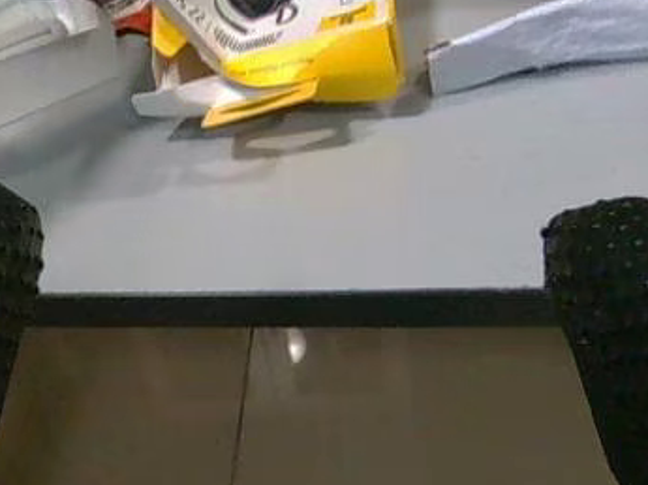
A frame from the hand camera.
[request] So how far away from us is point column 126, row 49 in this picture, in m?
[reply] Approximately 0.388 m
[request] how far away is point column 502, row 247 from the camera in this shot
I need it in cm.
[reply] Approximately 24.3 cm
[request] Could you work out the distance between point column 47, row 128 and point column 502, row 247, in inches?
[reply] Approximately 8.5 in
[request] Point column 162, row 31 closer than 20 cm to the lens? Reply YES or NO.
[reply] NO
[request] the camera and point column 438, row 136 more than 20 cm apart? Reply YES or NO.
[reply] YES
